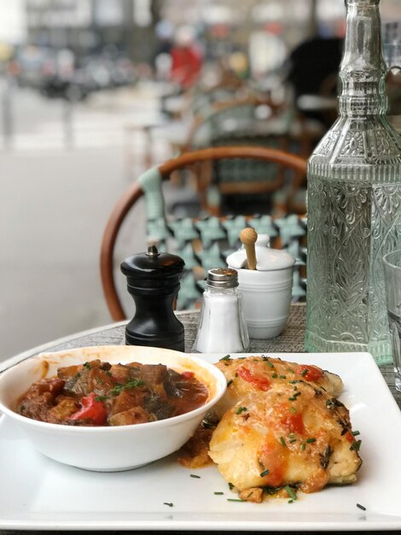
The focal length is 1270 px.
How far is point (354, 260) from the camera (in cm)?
122.1
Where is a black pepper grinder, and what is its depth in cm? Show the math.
Location: (154, 299)
Edges: (151, 245), (157, 346)
Apparent span = √((157 − 151)² + (346 − 245)²) = 101 px
Real span ≈ 9.6 cm
Distance = focal length × real span ÷ apparent span = 1270 × 9.6 ÷ 101 = 120.7 cm
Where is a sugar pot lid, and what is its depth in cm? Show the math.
Location: (262, 256)
Edges: (227, 256), (294, 258)
Apparent span = √((294 − 227)² + (258 − 256)²) = 67 px
Real span ≈ 6.8 cm
Distance = focal length × real span ÷ apparent span = 1270 × 6.8 ÷ 67 = 128.9 cm
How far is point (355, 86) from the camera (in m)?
1.204
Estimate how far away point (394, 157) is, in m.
1.199
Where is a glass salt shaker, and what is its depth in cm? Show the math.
Location: (222, 315)
Edges: (221, 352), (223, 267)
Apparent span = √((223 − 221)² + (352 − 267)²) = 85 px
Real span ≈ 8.1 cm
Distance = focal length × real span ÷ apparent span = 1270 × 8.1 ÷ 85 = 121.0 cm
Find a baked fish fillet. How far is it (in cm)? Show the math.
Location: (286, 440)
Edges: (211, 442), (359, 442)
Apparent span = 359 − 211 = 148 px
Real span ≈ 11.4 cm
Distance = focal length × real span ÷ apparent span = 1270 × 11.4 ÷ 148 = 97.8 cm
